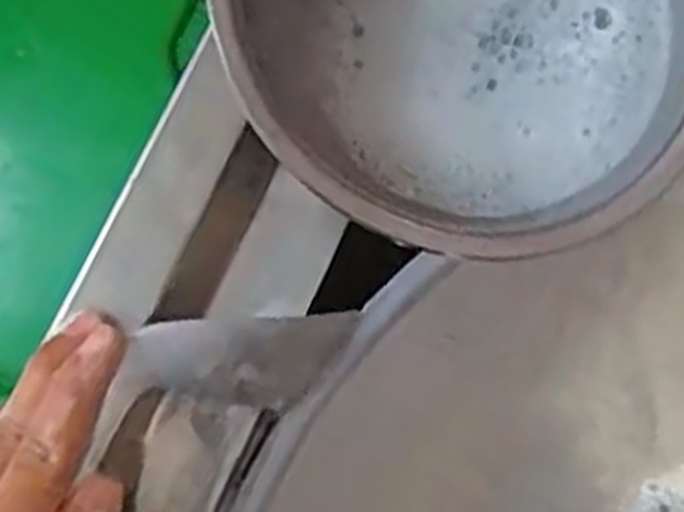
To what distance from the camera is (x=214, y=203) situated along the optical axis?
39.9 cm

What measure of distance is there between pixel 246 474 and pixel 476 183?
13.5 cm

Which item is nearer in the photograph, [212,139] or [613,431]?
[212,139]

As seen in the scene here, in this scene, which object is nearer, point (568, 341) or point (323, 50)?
point (323, 50)

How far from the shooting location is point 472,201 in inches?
15.34

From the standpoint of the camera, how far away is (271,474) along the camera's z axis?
407mm

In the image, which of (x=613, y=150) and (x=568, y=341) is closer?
(x=613, y=150)

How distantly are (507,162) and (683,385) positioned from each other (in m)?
0.164

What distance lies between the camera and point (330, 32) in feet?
1.307

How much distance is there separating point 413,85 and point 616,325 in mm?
148

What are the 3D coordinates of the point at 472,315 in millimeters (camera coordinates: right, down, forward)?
(53, 24, 433)

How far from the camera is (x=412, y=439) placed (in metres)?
0.440

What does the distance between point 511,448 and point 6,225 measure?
39.5 cm

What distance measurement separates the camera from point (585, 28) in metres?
0.397

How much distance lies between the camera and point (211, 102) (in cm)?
39.5

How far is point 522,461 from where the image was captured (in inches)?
18.68

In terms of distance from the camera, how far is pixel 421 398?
1.432 ft

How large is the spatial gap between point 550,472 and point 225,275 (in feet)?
0.588

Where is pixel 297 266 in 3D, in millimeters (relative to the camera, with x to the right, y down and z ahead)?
(-16, 4, 405)

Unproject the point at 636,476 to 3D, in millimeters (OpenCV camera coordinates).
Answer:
(138, 103, 498)

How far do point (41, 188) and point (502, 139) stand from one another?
16.55 inches
